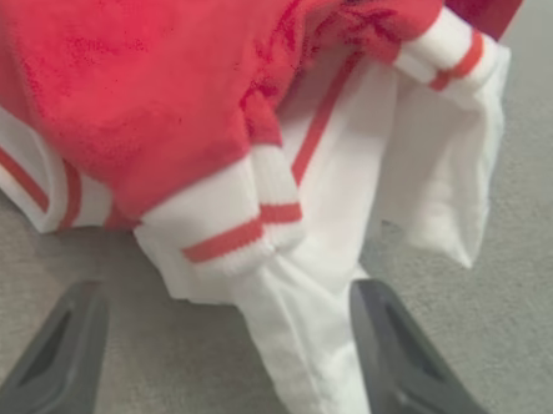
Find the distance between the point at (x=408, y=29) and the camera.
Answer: ~128 millimeters
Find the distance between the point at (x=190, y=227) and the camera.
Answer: ~110 millimeters
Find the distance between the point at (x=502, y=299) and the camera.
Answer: ~227 millimeters
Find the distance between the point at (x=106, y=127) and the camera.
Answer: ~117 millimeters
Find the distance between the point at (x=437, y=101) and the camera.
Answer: ~144 millimeters
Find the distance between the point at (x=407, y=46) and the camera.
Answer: ~131 millimeters
